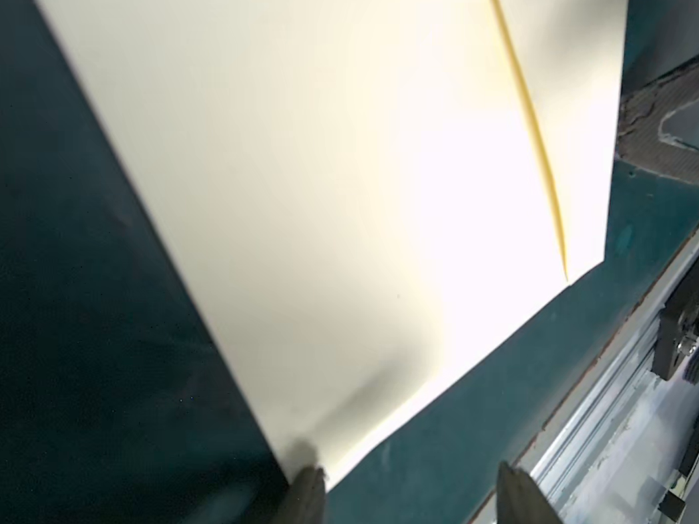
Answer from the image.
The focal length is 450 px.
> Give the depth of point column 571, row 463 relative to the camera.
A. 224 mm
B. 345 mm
A
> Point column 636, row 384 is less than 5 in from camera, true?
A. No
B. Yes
A
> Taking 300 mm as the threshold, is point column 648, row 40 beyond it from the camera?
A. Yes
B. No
B
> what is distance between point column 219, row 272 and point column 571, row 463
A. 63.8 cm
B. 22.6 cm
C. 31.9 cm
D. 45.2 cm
B
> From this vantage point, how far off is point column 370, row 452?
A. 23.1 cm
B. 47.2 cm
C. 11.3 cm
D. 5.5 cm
C
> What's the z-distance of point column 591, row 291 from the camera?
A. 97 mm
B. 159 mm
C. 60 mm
B
